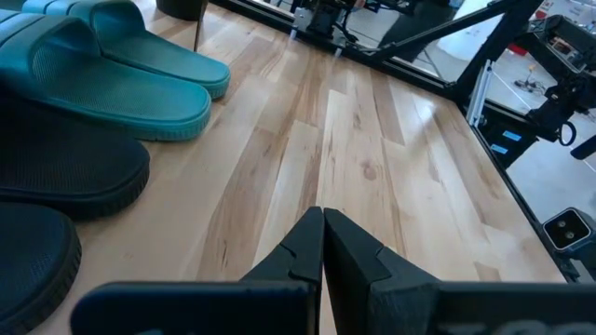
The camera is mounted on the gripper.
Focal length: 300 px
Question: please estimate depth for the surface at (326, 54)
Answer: Measured from the camera, the surface at (326, 54) is 677 millimeters away.

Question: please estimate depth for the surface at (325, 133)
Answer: Measured from the camera, the surface at (325, 133) is 424 millimeters away.

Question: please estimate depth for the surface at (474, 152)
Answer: Measured from the camera, the surface at (474, 152) is 550 millimeters away.

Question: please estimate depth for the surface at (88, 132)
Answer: Measured from the camera, the surface at (88, 132) is 239 millimeters away.

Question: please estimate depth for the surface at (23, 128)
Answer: Measured from the camera, the surface at (23, 128) is 219 millimeters away.

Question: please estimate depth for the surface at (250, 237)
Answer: Measured from the camera, the surface at (250, 237) is 268 millimeters away.

